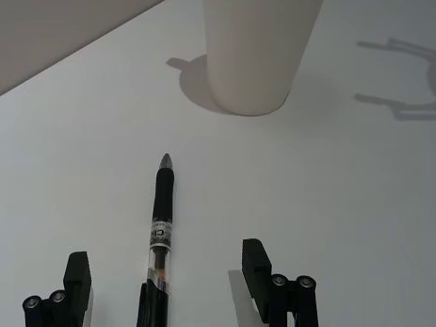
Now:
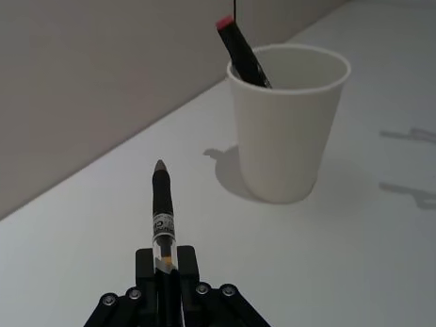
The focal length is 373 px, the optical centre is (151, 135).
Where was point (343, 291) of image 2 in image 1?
[318, 205]
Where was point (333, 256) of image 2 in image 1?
[308, 169]
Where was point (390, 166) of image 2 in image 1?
[367, 77]
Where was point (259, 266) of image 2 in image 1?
[227, 181]
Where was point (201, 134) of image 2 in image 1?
[164, 44]
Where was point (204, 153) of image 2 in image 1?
[167, 62]
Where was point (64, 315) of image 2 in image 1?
[1, 241]
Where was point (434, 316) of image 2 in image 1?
[411, 225]
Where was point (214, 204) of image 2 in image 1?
[177, 118]
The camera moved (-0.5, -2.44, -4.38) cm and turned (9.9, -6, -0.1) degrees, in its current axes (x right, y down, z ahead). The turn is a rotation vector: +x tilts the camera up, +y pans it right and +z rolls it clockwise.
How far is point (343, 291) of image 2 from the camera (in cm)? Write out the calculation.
Same point in image 1: (318, 205)
Lens distortion: small
With the camera's turn undone = (318, 205) rotated by (-9.9, 6, 0.1) degrees = (378, 281)
Parallax in x = 378 − 343 = 35 px
Pixels from centre = 378 − 151 = 227 px
Depth = (focal length × move right − pixels from centre × move ahead) / parallax = (373 × (-0.5) − 227 × (-4.38)) / 35 = (-186.5 − (-994.26)) / 35 = 807.76 / 35 = 23.1 cm
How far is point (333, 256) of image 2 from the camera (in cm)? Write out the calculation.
Same point in image 1: (308, 169)
Lens distortion: small
With the camera's turn undone = (308, 169) rotated by (-9.9, 6, 0.1) degrees = (362, 240)
Parallax in x = 362 − 333 = 29 px
Pixels from centre = 362 − 151 = 211 px
Depth = (focal length × move right − pixels from centre × move ahead) / parallax = (373 × (-0.5) − 211 × (-4.38)) / 29 = (-186.5 − (-924.18)) / 29 = 737.68 / 29 = 25.4 cm
